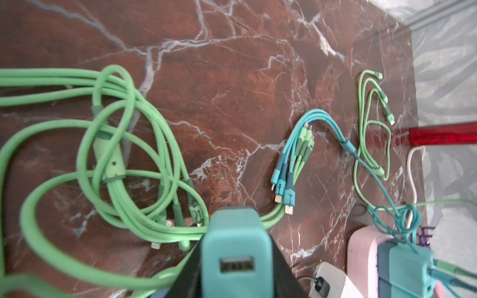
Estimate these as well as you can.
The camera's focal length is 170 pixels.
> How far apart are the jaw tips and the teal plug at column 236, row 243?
Roughly 3.2 centimetres.
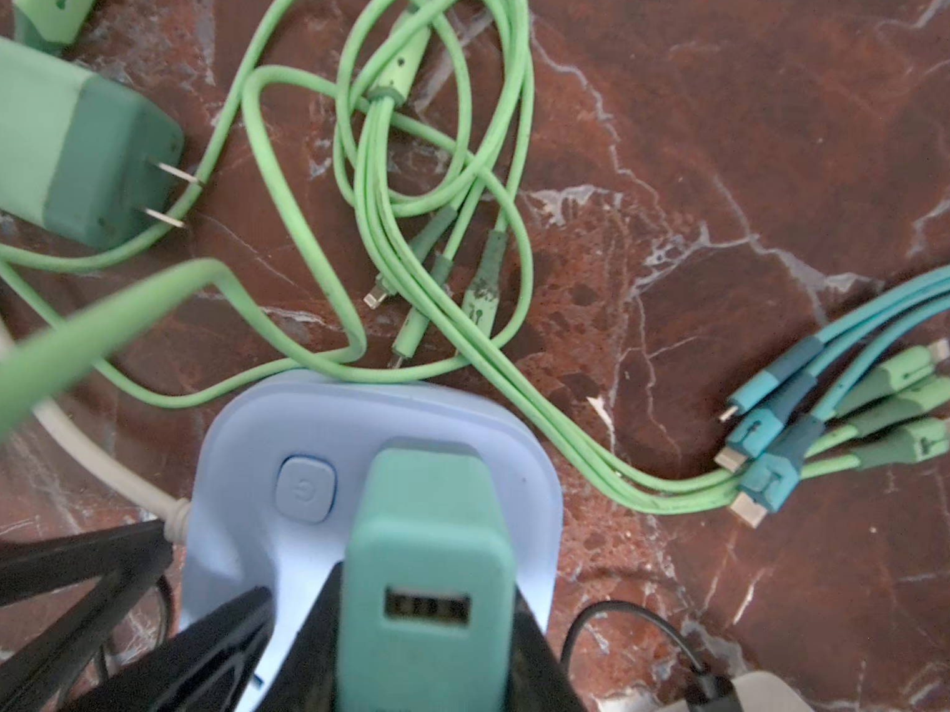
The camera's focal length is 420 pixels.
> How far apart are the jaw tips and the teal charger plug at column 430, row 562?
Roughly 3.7 centimetres.
